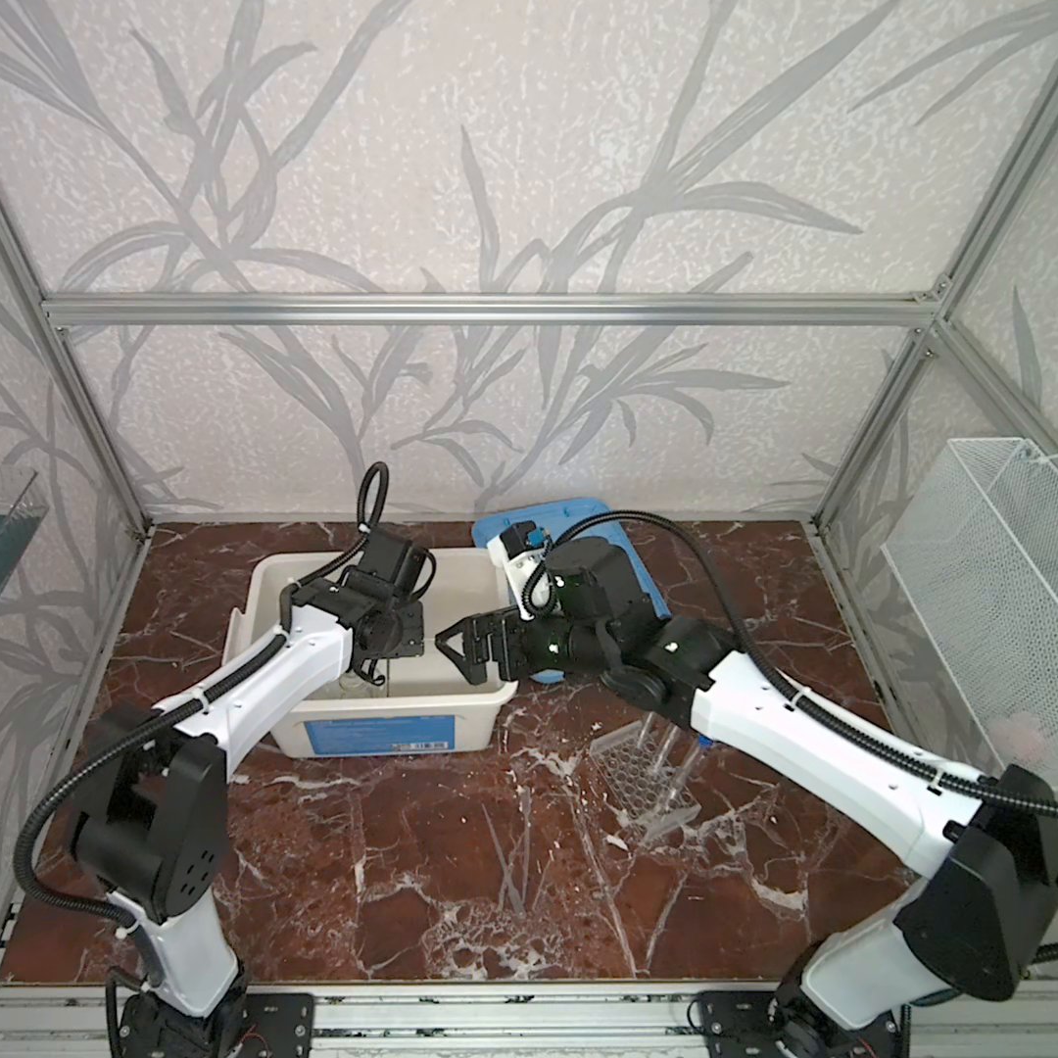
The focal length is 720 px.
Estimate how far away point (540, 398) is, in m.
1.11
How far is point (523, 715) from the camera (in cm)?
100.2
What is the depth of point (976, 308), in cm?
93.7
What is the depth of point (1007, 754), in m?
0.74
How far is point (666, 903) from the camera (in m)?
0.84
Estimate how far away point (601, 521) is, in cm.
69.4
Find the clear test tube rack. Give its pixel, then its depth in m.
(640, 770), 0.923 m
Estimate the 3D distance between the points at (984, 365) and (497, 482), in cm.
68.1
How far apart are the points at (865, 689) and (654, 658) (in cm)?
65.0
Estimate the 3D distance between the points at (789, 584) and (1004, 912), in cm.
78.7
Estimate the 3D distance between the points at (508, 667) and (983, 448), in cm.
61.1
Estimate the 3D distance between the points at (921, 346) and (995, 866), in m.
0.83
